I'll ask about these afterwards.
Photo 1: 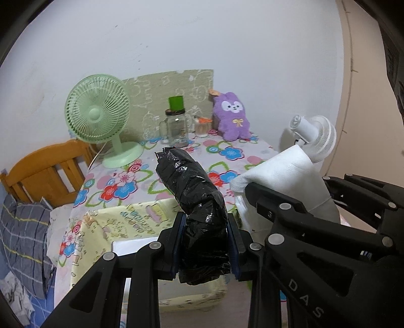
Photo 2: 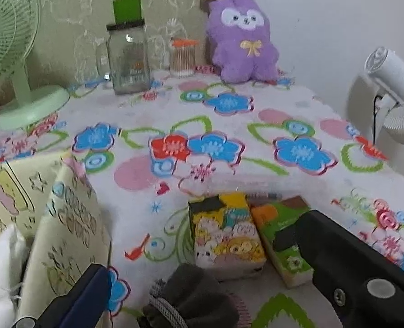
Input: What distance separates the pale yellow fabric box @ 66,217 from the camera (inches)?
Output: 5.7 inches.
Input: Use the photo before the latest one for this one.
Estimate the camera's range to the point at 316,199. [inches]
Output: 3.3 inches.
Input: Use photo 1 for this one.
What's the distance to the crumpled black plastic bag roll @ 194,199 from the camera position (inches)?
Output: 3.7 inches.
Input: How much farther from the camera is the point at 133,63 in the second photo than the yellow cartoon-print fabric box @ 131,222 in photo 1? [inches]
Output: 9.9 inches.
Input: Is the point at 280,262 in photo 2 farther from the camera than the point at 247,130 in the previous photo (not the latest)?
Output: No.
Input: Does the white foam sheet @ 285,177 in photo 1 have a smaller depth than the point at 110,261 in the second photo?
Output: Yes.
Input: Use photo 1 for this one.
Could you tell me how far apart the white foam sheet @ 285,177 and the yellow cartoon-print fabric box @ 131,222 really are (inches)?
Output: 9.1 inches.
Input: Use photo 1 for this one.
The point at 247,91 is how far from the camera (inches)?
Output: 25.1 inches.
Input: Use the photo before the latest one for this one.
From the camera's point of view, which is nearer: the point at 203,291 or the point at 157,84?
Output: The point at 203,291.
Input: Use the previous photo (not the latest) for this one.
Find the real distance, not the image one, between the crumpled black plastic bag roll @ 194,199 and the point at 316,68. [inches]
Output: 44.2 inches.
